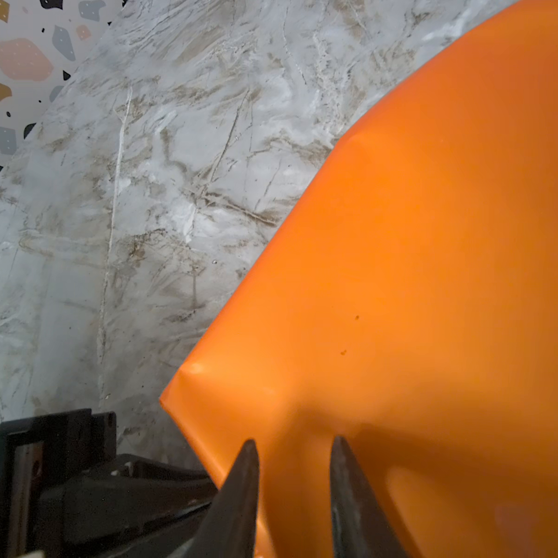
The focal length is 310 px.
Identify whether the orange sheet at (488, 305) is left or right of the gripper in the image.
right
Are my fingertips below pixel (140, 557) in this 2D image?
no
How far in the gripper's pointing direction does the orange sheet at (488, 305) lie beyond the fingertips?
~1.2 cm
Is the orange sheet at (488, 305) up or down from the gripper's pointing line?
up
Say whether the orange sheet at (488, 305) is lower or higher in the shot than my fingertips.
higher
